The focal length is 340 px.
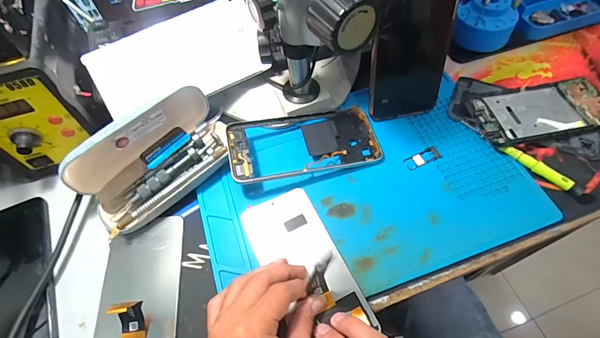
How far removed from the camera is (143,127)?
1.203ft

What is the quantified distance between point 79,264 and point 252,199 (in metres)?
0.18

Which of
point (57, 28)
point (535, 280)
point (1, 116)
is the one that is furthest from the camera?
point (535, 280)

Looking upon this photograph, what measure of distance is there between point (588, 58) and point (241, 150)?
45.3cm

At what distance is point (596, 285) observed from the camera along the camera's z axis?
962 mm

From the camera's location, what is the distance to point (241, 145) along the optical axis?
0.37 metres

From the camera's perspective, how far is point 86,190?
0.35 m

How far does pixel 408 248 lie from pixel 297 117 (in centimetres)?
18.6

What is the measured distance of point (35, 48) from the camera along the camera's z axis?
303 millimetres

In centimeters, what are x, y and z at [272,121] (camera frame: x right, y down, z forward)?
(-3.1, -5.4, 39.0)

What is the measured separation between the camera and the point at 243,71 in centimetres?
39.7

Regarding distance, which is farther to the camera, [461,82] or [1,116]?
[461,82]

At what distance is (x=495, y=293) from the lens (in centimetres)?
100.2

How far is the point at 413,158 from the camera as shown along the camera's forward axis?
14.82 inches

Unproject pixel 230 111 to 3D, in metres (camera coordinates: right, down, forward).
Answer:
(-0.085, -0.071, 0.417)

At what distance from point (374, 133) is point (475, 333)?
0.947ft

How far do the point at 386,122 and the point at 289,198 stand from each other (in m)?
0.15

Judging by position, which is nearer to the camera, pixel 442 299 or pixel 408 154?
pixel 408 154

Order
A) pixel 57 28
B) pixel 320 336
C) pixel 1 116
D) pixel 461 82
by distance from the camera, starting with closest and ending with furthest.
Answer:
pixel 320 336, pixel 1 116, pixel 57 28, pixel 461 82

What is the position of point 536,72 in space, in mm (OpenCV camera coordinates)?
(301, -123, 431)

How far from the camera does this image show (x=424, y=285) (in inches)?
12.41

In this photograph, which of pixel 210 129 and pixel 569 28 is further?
pixel 569 28

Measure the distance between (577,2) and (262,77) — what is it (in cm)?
43.1
